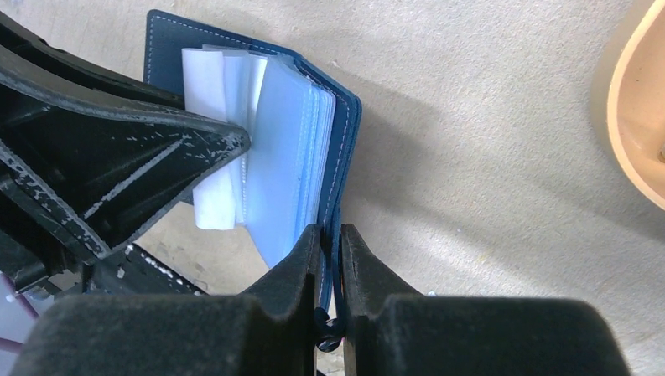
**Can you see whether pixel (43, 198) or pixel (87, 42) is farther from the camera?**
pixel (87, 42)

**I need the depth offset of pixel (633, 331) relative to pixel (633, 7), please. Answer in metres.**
approximately 0.031 m

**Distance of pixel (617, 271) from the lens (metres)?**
approximately 0.147 m

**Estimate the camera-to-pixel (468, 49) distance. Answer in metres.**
approximately 0.147 m

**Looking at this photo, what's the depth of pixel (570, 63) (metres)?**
approximately 0.133 m

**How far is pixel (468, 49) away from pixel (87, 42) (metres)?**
approximately 0.239 m

